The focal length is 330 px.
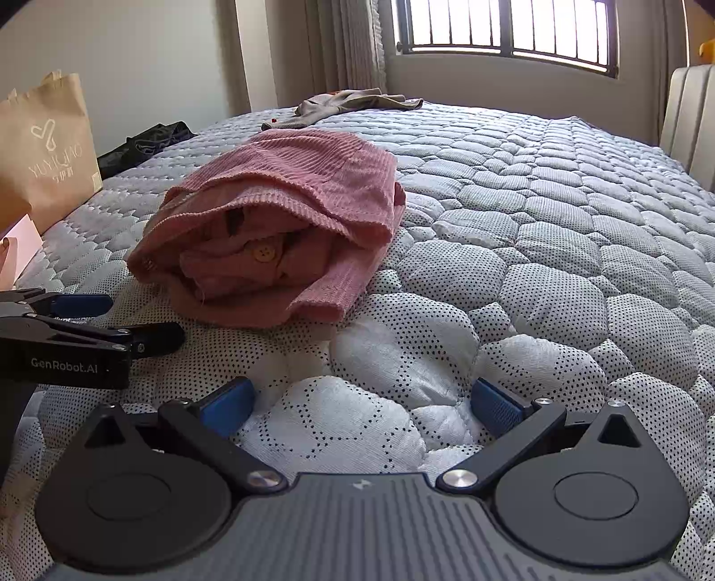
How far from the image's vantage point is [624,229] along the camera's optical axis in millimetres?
237

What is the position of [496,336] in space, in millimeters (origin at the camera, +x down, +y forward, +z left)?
(17, 157, -67)

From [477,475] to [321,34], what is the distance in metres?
2.471

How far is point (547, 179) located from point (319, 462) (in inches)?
15.64

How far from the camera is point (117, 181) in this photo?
651 mm

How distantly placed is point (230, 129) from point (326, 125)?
1.605 feet

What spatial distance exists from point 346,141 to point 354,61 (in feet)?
6.678

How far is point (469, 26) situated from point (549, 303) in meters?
2.111

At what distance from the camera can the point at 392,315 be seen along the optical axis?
0.573 feet

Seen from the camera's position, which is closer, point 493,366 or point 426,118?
point 493,366

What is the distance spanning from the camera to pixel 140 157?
2.610ft

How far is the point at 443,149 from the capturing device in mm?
450

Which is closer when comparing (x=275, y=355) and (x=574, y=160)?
(x=275, y=355)

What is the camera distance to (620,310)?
0.512 feet

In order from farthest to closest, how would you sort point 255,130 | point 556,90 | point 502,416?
point 556,90, point 255,130, point 502,416

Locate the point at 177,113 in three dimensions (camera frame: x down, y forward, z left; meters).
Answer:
(-0.945, 1.282, 0.925)

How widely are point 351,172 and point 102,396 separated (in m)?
0.214

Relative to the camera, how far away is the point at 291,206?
16.9 centimetres

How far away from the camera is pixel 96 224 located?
40.2 centimetres

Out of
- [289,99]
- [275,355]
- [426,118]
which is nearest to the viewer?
[275,355]

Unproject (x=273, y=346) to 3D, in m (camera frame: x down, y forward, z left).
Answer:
(0.022, 0.164, 0.045)

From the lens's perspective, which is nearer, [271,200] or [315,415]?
[315,415]

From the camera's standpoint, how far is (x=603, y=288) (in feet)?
0.570
